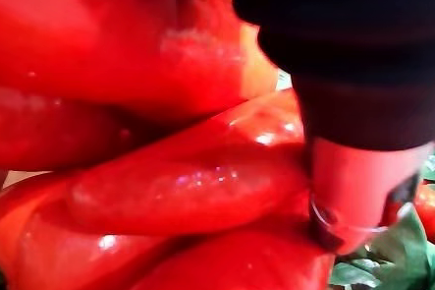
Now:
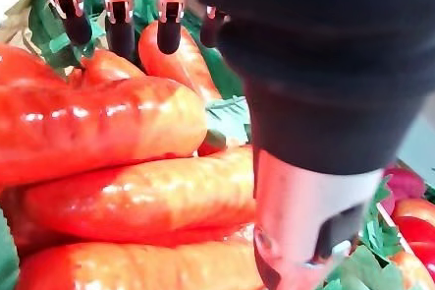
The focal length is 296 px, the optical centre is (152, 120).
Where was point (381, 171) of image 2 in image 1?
moved
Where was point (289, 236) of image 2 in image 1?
moved
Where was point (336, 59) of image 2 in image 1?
on the gripper
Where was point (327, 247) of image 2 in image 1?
on the gripper
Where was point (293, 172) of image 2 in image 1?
moved
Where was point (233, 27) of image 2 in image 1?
on the gripper
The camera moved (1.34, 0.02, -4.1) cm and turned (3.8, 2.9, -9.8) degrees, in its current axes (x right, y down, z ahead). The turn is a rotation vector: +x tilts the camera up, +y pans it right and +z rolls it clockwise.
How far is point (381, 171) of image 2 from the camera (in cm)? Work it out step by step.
In image 1: it moved, so can't triangulate
Estimated depth ≈ 7.0 cm
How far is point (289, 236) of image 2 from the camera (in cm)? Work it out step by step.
In image 1: it moved, so can't triangulate
Estimated depth ≈ 7.9 cm
